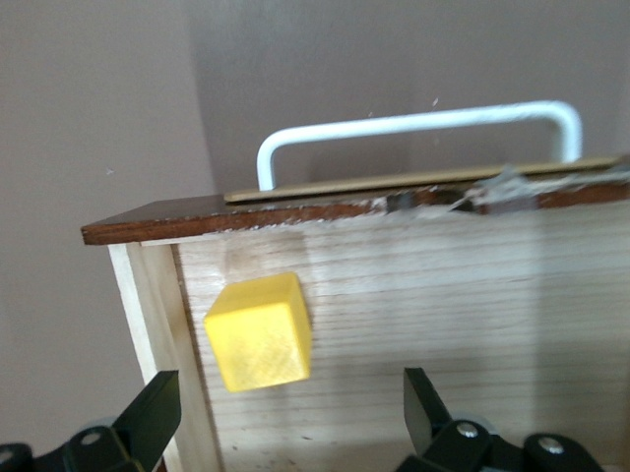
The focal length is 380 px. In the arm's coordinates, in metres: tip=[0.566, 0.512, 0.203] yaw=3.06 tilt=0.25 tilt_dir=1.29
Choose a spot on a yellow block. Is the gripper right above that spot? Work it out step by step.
Yellow block: at (257, 324)
Where the gripper would land: (299, 323)
Error right in the picture ~ -0.021 m
Error up in the picture ~ 0.003 m
Picture right, in the arm's axes = (cos(yaw), sin(yaw)) = (cos(3.06), sin(3.06)) = (-0.997, 0.082)
Picture up, in the arm's axes = (-sin(yaw), cos(yaw)) = (-0.082, -0.997)
Move = error right * picture right + error up * picture up = -0.021 * (-0.997, 0.082) + 0.003 * (-0.082, -0.997) = (0.021, -0.005) m
New position = tip + move = (0.566, 0.512) + (0.021, -0.005) = (0.587, 0.507) m
Distance to move = sqrt(0.021**2 + (-0.005)**2) = 0.022 m
Lined up (within 0.02 m)? 0.022 >= 0.02, so no
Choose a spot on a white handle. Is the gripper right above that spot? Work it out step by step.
White handle: at (558, 112)
Where the gripper would land: (299, 323)
Error right in the picture ~ 0.143 m
Error up in the picture ~ 0.103 m
Picture right, in the arm's axes = (cos(yaw), sin(yaw)) = (cos(3.06), sin(3.06)) = (-0.997, 0.082)
Picture up, in the arm's axes = (-sin(yaw), cos(yaw)) = (-0.082, -0.997)
Move = error right * picture right + error up * picture up = 0.143 * (-0.997, 0.082) + 0.103 * (-0.082, -0.997) = (-0.151, -0.091) m
New position = tip + move = (0.566, 0.512) + (-0.151, -0.091) = (0.415, 0.421) m
Distance to move = sqrt((-0.151)**2 + (-0.091)**2) = 0.176 m
Lined up (within 0.02 m)? 0.176 >= 0.02, so no
